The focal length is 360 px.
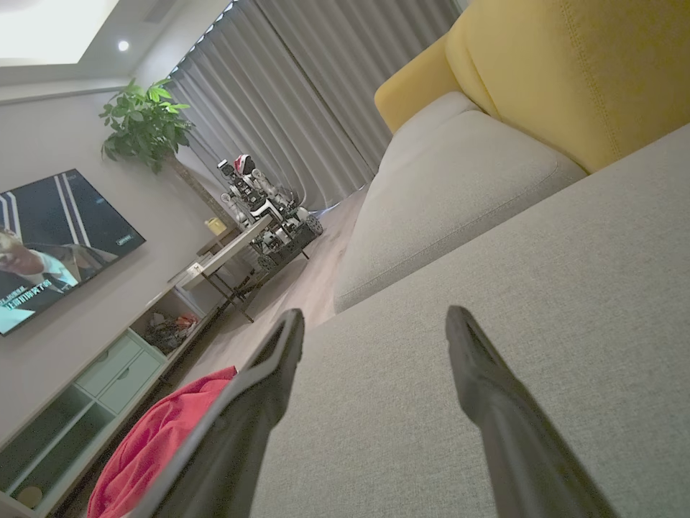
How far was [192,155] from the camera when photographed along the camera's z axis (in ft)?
11.579

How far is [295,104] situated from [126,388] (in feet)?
8.794

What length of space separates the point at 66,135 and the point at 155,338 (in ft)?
5.340

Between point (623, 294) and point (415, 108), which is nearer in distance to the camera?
point (623, 294)

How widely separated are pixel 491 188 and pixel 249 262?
3.072 metres

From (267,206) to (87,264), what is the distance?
1.244 metres

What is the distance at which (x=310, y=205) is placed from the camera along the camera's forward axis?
3860mm

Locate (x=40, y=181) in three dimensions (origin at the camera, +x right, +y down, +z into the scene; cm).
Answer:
(-192.7, -49.1, 232.5)

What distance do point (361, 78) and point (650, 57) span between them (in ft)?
10.146

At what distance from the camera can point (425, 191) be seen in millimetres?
806

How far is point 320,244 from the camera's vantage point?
2.812 meters

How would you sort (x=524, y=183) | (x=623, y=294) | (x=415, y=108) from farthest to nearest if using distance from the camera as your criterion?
(x=415, y=108)
(x=524, y=183)
(x=623, y=294)

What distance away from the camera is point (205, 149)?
12.370 ft

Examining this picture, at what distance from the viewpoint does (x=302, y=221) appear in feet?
9.998

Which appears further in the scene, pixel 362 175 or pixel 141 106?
pixel 362 175

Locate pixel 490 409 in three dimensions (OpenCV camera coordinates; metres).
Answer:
(0.031, 0.032, 0.074)

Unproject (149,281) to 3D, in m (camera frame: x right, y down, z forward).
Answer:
(-1.409, 0.165, 2.673)

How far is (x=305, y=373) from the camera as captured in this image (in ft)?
1.562

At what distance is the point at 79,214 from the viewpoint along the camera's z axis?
95.83 inches

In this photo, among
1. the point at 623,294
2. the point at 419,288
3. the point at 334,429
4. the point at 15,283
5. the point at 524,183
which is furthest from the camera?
the point at 15,283

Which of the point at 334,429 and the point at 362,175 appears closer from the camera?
the point at 334,429

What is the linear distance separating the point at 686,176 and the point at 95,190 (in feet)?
10.226

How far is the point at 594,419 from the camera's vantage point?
19.6 cm
